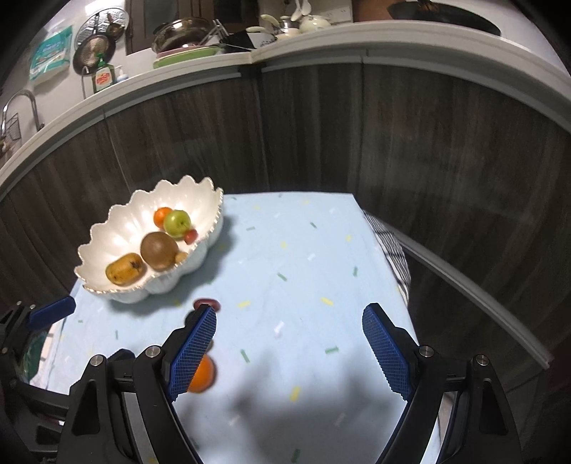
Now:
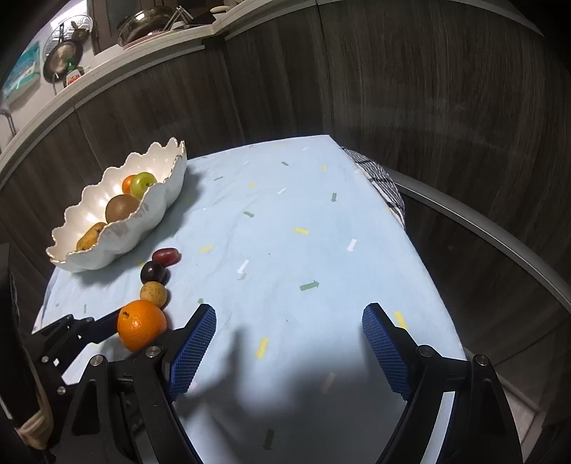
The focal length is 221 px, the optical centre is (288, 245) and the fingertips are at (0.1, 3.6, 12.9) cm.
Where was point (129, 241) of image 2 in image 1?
[169, 284]
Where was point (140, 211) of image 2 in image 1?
[185, 263]
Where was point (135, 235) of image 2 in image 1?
[175, 280]
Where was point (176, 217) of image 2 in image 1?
[211, 263]
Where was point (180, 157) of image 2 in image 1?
[220, 209]
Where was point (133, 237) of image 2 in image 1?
[173, 281]
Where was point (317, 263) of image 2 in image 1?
[339, 331]
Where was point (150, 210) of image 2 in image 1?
[192, 260]
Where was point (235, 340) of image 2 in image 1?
[272, 385]
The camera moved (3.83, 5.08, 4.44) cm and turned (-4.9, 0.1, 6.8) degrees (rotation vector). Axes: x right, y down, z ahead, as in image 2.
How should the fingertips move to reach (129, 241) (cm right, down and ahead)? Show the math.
In image 1: (169, 284)
Lens distortion: too large to triangulate
Depth by eye ≈ 20.1 cm
Right of the camera ≈ -17.9 cm
Down from the camera ≈ -0.5 cm
Offset = (right, down, depth) - fingertips = (-17.9, -0.5, 20.1) - (0.1, 3.6, 12.9) = (-18.0, -4.1, 7.2) cm
Would the fingertips close on that exact spot? no
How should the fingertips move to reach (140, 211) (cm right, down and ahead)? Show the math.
In image 1: (185, 263)
Lens distortion: too large to triangulate
Depth by eye ≈ 19.4 cm
Right of the camera ≈ -15.8 cm
Down from the camera ≈ -3.6 cm
Offset = (right, down, depth) - fingertips = (-15.8, -3.6, 19.4) - (0.1, 3.6, 12.9) = (-15.9, -7.2, 6.5) cm
Would the fingertips close on that exact spot? no
